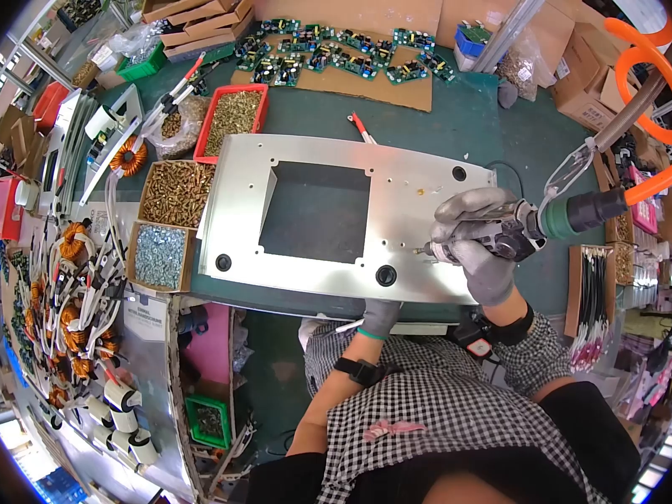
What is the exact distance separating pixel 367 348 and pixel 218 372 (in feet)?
2.640

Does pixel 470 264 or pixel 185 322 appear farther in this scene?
pixel 185 322

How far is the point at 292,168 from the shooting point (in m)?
0.509

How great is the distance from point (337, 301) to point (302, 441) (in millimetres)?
278

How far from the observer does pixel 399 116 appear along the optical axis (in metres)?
0.532

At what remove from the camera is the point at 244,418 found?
107.4 centimetres

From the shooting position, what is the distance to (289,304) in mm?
484

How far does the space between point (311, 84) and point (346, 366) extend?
0.602m

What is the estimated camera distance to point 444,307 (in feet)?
1.681

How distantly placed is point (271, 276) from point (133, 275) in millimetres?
414

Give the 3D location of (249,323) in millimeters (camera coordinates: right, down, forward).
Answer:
(-416, 348, 1169)

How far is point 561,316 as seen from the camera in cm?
50.9

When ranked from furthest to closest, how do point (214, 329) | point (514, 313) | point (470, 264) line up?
point (214, 329) → point (514, 313) → point (470, 264)

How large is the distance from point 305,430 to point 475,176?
0.471 metres

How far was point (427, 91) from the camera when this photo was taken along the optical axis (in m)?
0.531

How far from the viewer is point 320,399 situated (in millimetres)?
346

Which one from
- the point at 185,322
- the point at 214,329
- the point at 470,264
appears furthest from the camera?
the point at 214,329

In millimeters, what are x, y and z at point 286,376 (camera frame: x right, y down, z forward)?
(-280, 697, 1313)

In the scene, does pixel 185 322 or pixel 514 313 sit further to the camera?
pixel 185 322

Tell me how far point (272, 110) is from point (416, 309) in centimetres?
54.5

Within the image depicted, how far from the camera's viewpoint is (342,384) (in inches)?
13.74

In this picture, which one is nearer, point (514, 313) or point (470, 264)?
point (470, 264)

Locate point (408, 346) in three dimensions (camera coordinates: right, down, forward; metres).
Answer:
(0.141, 0.185, 0.470)
